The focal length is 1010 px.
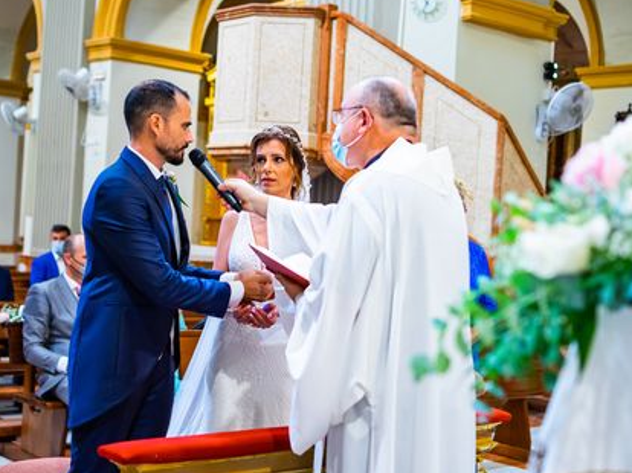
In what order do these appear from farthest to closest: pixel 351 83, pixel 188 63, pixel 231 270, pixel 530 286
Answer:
1. pixel 188 63
2. pixel 351 83
3. pixel 231 270
4. pixel 530 286

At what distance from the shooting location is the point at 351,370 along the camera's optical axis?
2.52 meters

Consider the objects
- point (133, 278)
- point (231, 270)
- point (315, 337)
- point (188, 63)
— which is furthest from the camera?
point (188, 63)

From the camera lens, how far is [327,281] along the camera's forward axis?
2516 millimetres

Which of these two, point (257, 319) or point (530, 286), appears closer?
point (530, 286)

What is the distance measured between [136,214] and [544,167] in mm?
6634

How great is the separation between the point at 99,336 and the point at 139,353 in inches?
5.2

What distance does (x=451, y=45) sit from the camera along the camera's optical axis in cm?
824

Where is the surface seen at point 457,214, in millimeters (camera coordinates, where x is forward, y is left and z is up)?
(2778, -382, 60)

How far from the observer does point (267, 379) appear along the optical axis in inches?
138

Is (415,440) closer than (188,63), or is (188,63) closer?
(415,440)

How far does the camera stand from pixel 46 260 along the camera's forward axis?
7564 millimetres

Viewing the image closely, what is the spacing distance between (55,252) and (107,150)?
3.42 m

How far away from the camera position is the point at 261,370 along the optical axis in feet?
11.5

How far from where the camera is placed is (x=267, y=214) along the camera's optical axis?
3390 mm

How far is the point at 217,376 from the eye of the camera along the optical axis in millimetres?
3507

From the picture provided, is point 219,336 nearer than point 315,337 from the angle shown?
No

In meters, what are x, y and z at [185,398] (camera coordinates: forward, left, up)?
(3.64, 0.47, -0.59)

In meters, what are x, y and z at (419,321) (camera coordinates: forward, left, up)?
(2.63, -0.26, -0.22)

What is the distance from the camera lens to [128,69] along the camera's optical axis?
11047 millimetres

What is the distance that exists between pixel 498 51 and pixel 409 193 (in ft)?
20.3

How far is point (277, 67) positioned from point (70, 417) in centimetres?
481

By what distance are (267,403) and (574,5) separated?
10.5 meters
